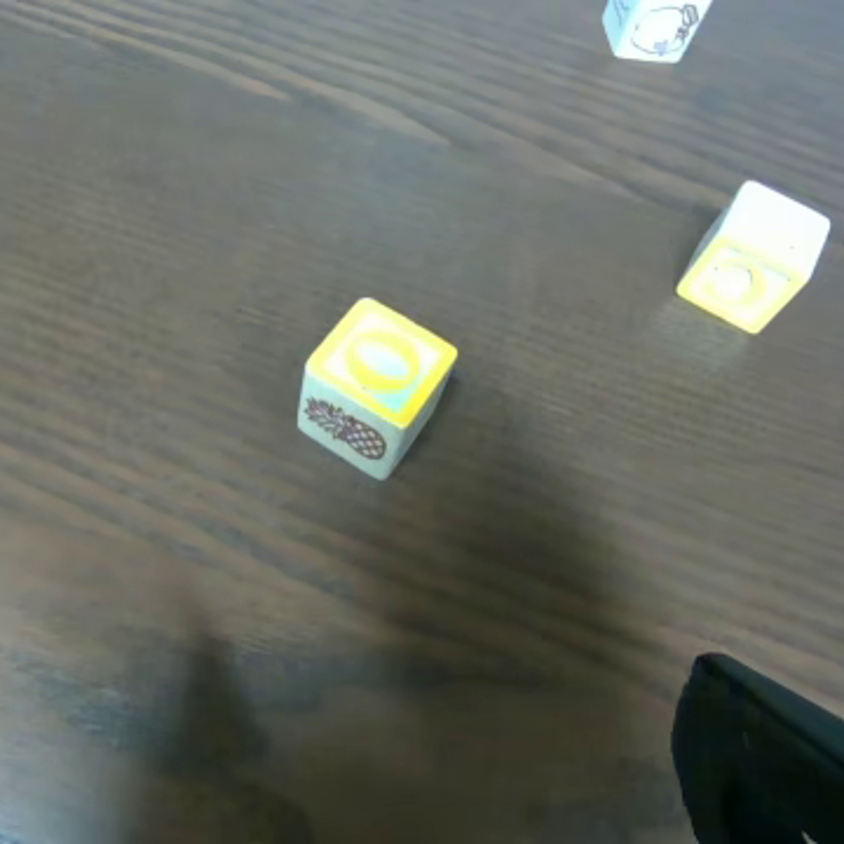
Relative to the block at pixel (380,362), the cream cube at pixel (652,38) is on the right in the image.
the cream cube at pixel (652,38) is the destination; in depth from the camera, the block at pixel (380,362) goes farther
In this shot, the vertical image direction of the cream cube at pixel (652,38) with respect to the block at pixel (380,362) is up.
